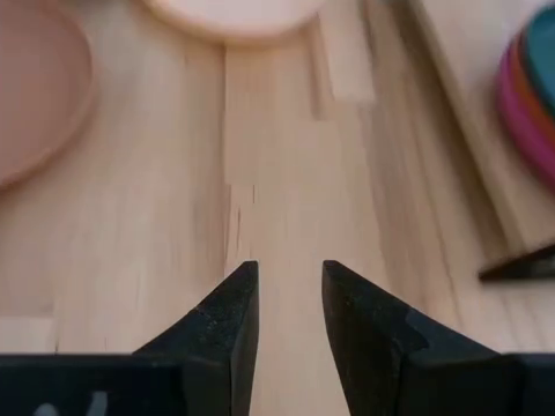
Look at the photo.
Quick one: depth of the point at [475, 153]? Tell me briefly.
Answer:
The depth of the point at [475, 153] is 28.6 cm.
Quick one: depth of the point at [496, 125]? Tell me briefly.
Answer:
The depth of the point at [496, 125] is 28.9 cm.
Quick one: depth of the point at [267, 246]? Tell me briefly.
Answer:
The depth of the point at [267, 246] is 24.4 cm.
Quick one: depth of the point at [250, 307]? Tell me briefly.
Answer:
The depth of the point at [250, 307] is 7.7 cm.
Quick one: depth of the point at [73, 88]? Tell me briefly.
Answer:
The depth of the point at [73, 88] is 25.6 cm.
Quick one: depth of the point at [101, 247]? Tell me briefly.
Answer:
The depth of the point at [101, 247] is 21.4 cm.
